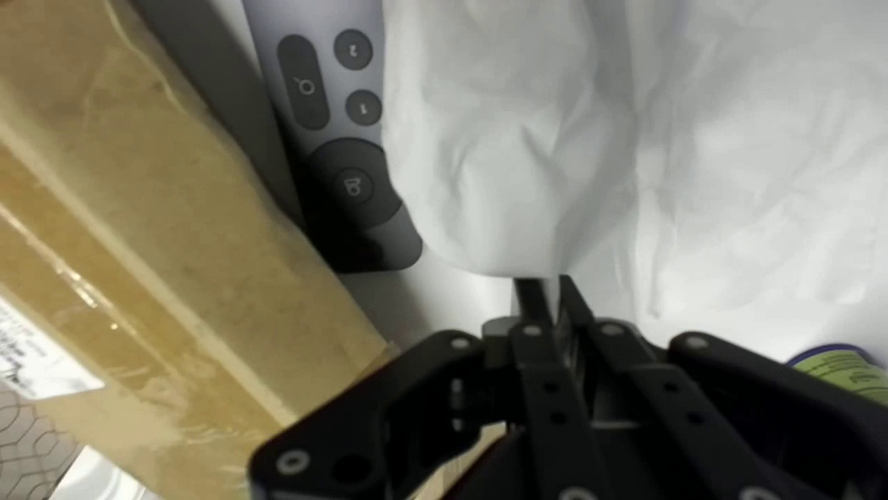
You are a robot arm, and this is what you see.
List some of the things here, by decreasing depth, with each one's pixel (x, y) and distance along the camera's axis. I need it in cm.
1. green can: [850, 367], 23.8 cm
2. gray remote control: [321, 62], 17.2 cm
3. brown cardboard box: [135, 232], 13.3 cm

